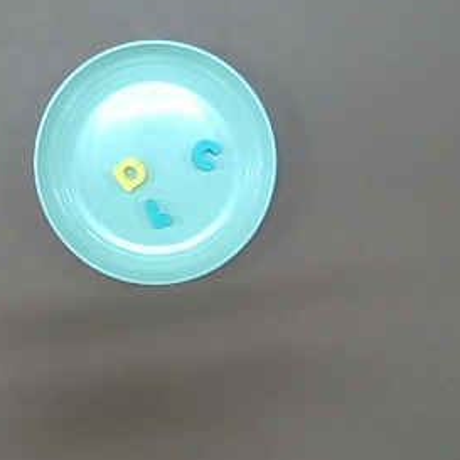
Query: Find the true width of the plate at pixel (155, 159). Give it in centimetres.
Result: 19.6 centimeters
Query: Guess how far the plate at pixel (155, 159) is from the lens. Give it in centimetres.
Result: 55.1 centimeters
